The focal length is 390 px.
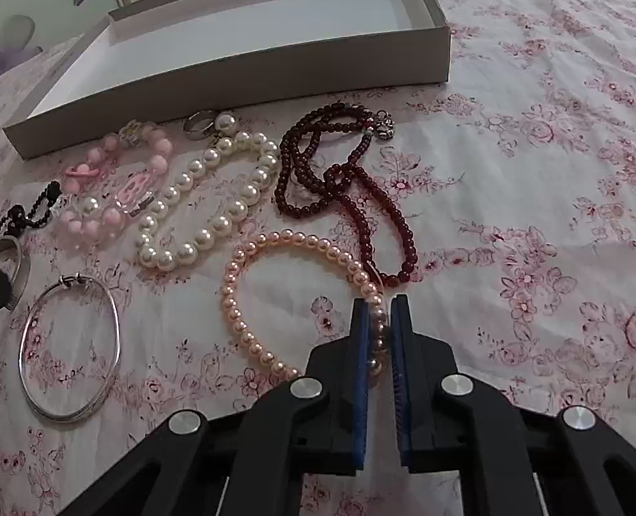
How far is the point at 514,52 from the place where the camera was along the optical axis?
0.668 ft

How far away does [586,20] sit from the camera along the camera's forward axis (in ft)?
0.72

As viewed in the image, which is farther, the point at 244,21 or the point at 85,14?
the point at 85,14

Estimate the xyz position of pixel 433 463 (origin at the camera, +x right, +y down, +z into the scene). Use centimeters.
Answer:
(2.1, 4.2, 6.9)

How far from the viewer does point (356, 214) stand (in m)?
0.15

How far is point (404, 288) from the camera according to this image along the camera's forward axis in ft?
0.44

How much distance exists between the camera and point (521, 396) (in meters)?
0.10

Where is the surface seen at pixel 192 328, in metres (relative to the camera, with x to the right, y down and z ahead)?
(-0.048, 0.027, 0.142)

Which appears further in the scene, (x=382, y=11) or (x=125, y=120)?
(x=382, y=11)

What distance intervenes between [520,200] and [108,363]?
180mm

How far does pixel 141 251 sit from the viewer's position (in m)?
0.16

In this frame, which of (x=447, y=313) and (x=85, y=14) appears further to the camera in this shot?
(x=85, y=14)

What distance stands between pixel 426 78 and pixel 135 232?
170 millimetres

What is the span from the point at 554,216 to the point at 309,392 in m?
0.12

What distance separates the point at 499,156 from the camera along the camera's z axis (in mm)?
157

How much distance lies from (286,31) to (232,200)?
0.17 meters

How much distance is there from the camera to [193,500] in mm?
61

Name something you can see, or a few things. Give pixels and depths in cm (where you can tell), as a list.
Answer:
- floral bedspread (605,181): 13.8 cm
- round bracelet (279,302)
